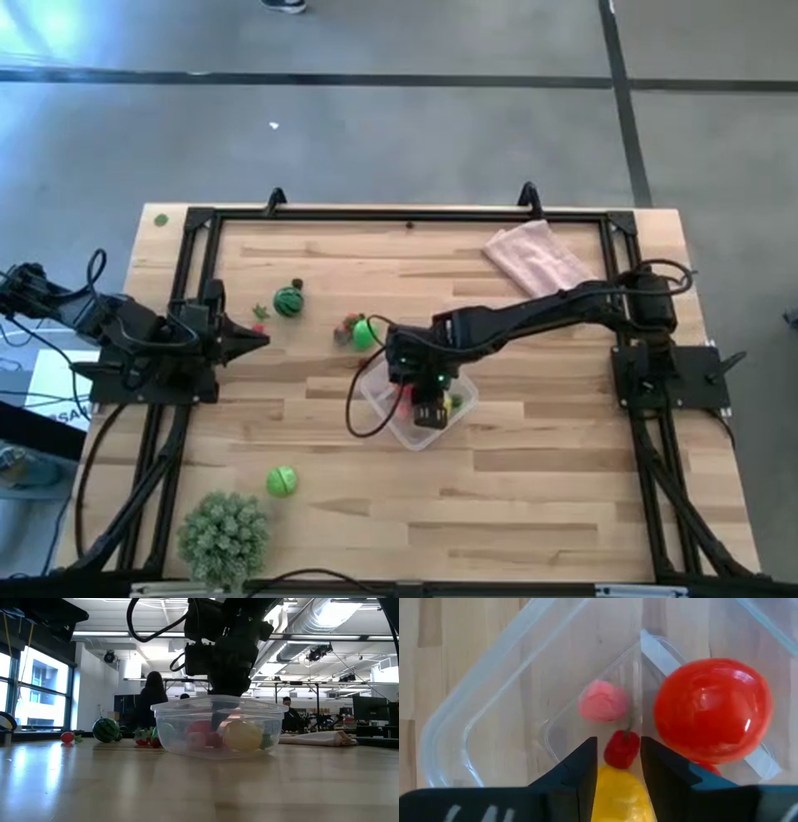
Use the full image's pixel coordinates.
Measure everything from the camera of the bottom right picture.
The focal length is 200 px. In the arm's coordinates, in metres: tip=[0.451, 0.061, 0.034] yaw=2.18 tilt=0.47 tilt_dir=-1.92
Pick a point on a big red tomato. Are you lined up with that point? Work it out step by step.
Big red tomato: pixel (713, 710)
Going straight down, the gripper lands at: (624, 741)
Error right in the image: about 0.043 m
Error up in the image: about 0.018 m
Image right, in the arm's axes = (cos(yaw), sin(yaw)) = (cos(2.18), sin(2.18)) = (-0.572, 0.820)
Image up, in the arm's axes = (-sin(yaw), cos(yaw)) = (-0.820, -0.572)
Move = error right * image right + error up * image up = 0.043 * (-0.572, 0.820) + 0.018 * (-0.820, -0.572) = (-0.039, 0.025) m
New position = tip + move = (0.451, 0.061) + (-0.039, 0.025) = (0.412, 0.086) m
Distance to move = sqrt((-0.039)^2 + 0.025^2) = 0.046 m
Lined up (within 0.02 m)? 0.046 >= 0.02, so no
